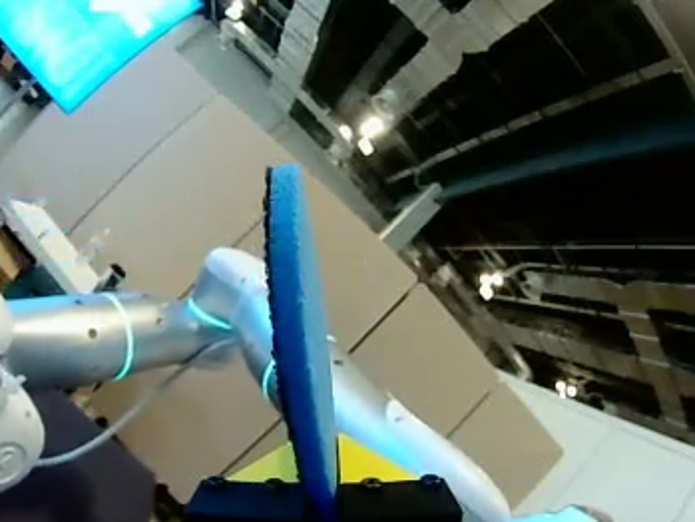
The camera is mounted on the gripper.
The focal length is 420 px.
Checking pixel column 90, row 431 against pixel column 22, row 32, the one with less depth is pixel column 90, row 431.
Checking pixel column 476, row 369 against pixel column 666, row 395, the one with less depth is pixel column 476, row 369.
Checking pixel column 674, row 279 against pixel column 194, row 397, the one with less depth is pixel column 194, row 397.
